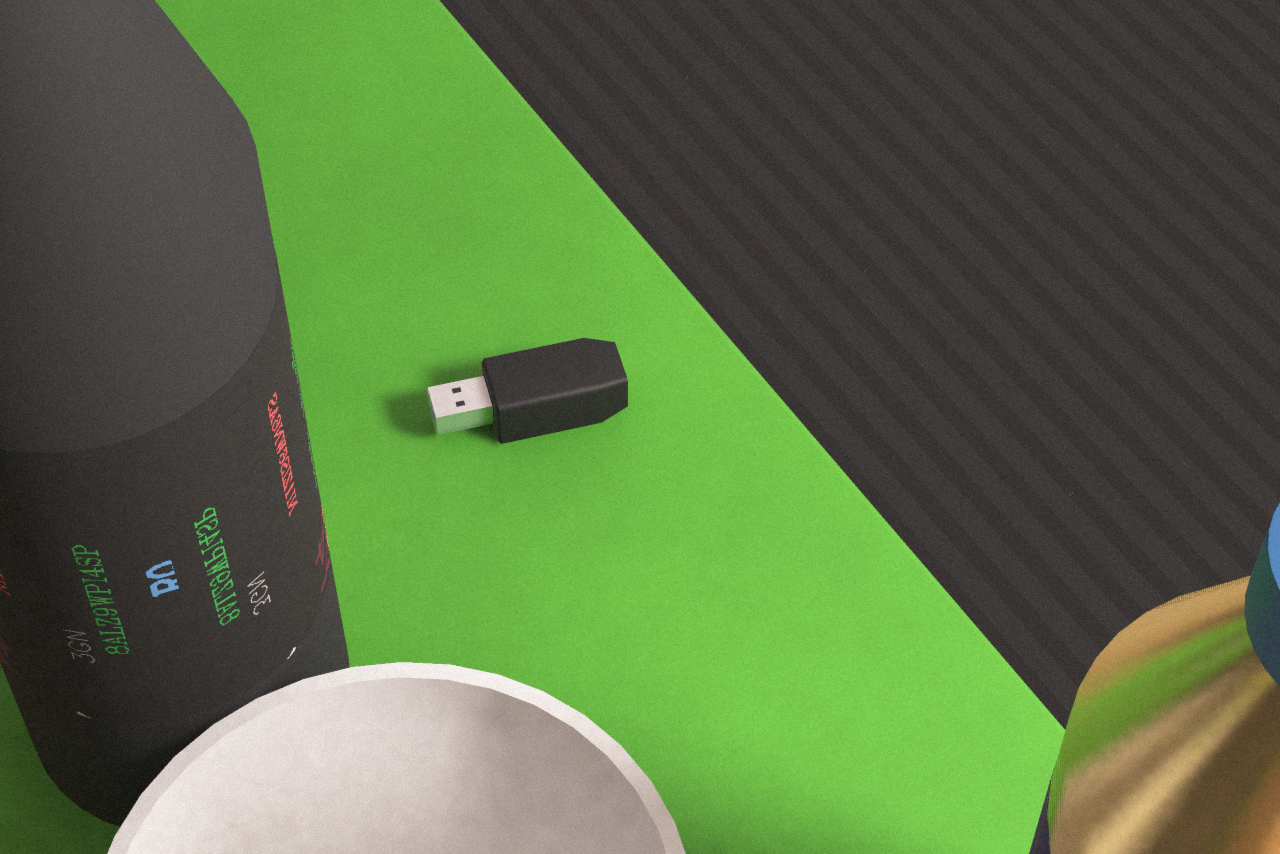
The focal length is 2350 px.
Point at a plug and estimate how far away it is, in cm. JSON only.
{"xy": [535, 391], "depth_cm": 46.9}
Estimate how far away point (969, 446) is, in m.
1.42
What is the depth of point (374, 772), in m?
0.41
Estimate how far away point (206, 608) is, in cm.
37.1
